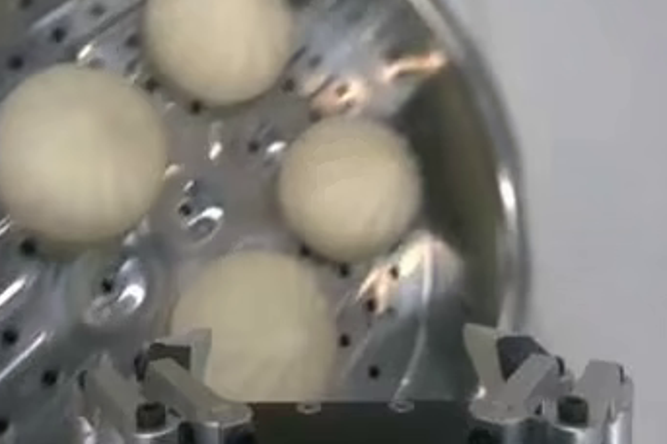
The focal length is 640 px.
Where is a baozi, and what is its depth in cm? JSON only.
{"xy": [76, 152], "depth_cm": 25.0}
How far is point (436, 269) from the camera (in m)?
0.34
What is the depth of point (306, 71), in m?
0.35
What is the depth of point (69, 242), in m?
0.27
